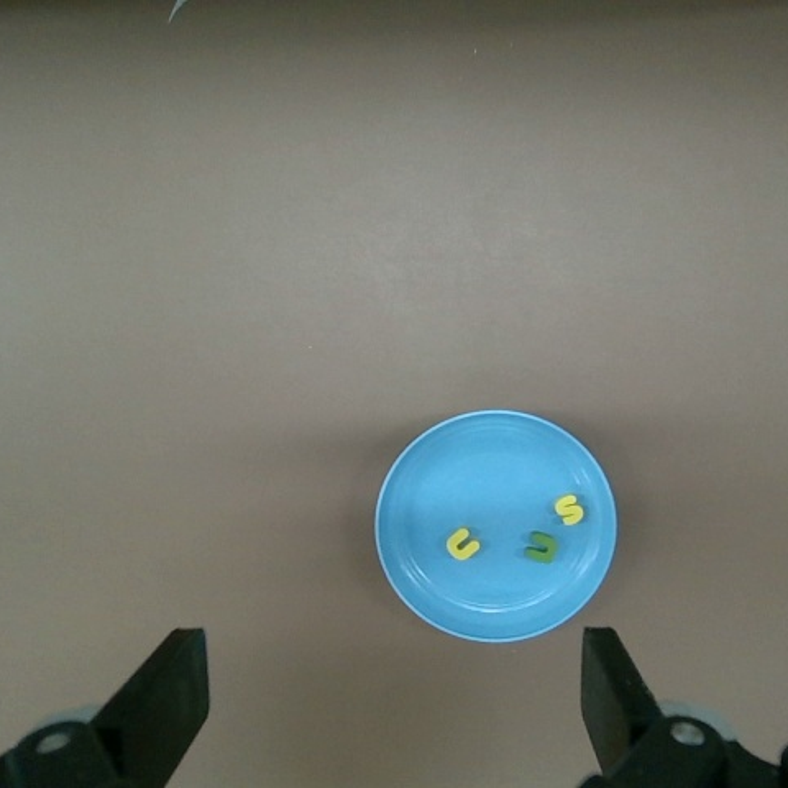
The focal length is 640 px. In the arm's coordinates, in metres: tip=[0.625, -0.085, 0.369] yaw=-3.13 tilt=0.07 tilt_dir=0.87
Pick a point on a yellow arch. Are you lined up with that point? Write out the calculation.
Yellow arch: pixel (463, 545)
Where the gripper would land: (446, 410)
Gap right in the picture ~ 0.013 m
Gap up in the picture ~ -0.114 m
Picture right, in the arm's axes = (cos(yaw), sin(yaw)) = (cos(-3.13), sin(-3.13)) = (-1.000, -0.012)
Picture up, in the arm's axes = (-sin(yaw), cos(yaw)) = (0.012, -1.000)
Move = gap right * picture right + gap up * picture up = 0.013 * (-1.000, -0.012) + (-0.114) * (0.012, -1.000) = (-0.014, 0.114) m
Goal = tip + move = (0.625, -0.085) + (-0.014, 0.114) = (0.611, 0.029) m
Distance to move = sqrt((-0.014)**2 + 0.114**2) = 0.115 m
Lined up (within 0.02 m)? 0.115 >= 0.02, so no
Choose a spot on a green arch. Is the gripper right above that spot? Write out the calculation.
Green arch: pixel (544, 542)
Where the gripper would land: (446, 410)
Gap right in the picture ~ 0.081 m
Gap up in the picture ~ -0.111 m
Picture right, in the arm's axes = (cos(yaw), sin(yaw)) = (cos(-3.13), sin(-3.13)) = (-1.000, -0.012)
Picture up, in the arm's axes = (-sin(yaw), cos(yaw)) = (0.012, -1.000)
Move = gap right * picture right + gap up * picture up = 0.081 * (-1.000, -0.012) + (-0.111) * (0.012, -1.000) = (-0.082, 0.110) m
Goal = tip + move = (0.625, -0.085) + (-0.082, 0.110) = (0.543, 0.025) m
Distance to move = sqrt((-0.082)**2 + 0.110**2) = 0.137 m
Lined up (within 0.02 m)? 0.137 >= 0.02, so no
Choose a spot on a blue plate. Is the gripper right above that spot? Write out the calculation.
Blue plate: pixel (467, 468)
Where the gripper would land: (446, 410)
Gap right in the picture ~ 0.016 m
Gap up in the picture ~ -0.048 m
Picture right, in the arm's axes = (cos(yaw), sin(yaw)) = (cos(-3.13), sin(-3.13)) = (-1.000, -0.012)
Picture up, in the arm's axes = (-sin(yaw), cos(yaw)) = (0.012, -1.000)
Move = gap right * picture right + gap up * picture up = 0.016 * (-1.000, -0.012) + (-0.048) * (0.012, -1.000) = (-0.017, 0.048) m
Goal = tip + move = (0.625, -0.085) + (-0.017, 0.048) = (0.608, -0.037) m
Distance to move = sqrt((-0.017)**2 + 0.048**2) = 0.051 m
Lined up (within 0.02 m)? 0.051 >= 0.02, so no
